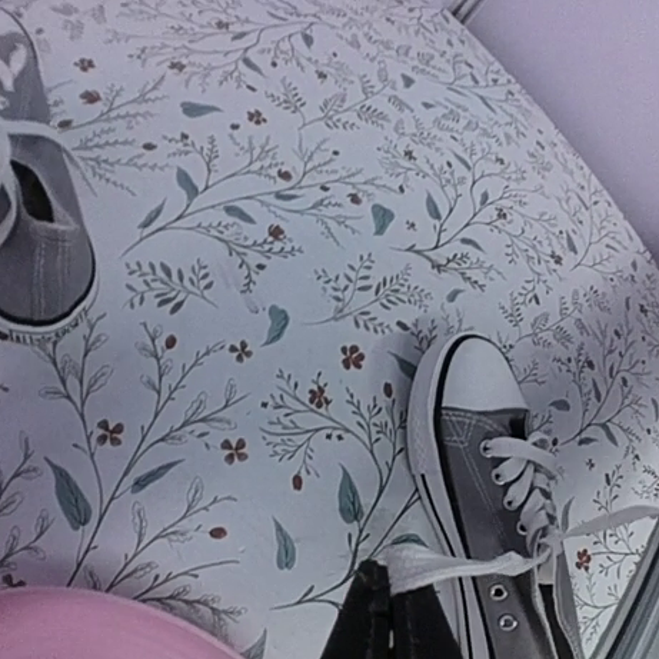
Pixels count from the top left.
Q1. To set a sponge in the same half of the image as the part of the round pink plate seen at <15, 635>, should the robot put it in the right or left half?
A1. left

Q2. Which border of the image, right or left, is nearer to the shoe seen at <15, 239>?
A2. left

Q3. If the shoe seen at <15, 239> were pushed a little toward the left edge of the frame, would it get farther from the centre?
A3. yes

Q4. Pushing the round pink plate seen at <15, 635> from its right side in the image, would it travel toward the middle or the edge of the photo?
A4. the edge

